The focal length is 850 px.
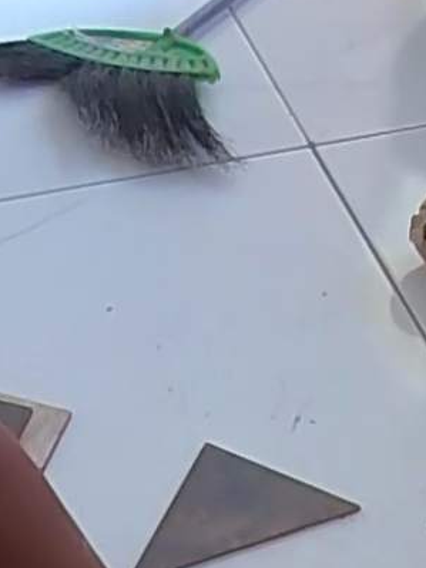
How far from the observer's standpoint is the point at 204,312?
73.1cm

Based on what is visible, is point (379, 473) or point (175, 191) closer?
point (379, 473)

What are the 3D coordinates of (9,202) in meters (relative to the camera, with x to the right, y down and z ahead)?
(-0.198, -0.079, 0.823)

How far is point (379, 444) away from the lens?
625 millimetres

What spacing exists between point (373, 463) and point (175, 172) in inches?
14.36

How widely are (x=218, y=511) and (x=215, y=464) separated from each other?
3.8cm

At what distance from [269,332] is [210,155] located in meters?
0.224

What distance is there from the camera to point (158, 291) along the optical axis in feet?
2.478

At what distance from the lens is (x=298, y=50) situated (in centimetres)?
139.3

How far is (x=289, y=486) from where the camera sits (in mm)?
600

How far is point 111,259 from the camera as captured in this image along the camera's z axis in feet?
2.583

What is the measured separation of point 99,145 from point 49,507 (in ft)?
1.748

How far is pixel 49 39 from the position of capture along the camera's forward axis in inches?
38.58

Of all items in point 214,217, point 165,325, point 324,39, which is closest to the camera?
point 165,325

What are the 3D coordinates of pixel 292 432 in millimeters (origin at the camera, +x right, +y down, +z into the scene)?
(59, 110, 634)

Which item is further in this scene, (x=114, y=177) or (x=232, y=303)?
(x=114, y=177)

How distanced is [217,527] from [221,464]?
50 millimetres

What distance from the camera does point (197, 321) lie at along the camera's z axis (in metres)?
0.722

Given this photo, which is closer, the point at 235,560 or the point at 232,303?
the point at 235,560

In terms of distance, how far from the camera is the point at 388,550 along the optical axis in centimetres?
57.0

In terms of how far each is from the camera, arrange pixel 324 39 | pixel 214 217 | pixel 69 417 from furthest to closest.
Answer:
pixel 324 39
pixel 214 217
pixel 69 417

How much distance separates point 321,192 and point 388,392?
25.0 centimetres

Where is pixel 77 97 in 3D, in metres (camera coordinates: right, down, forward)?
(-0.142, -0.196, 0.890)
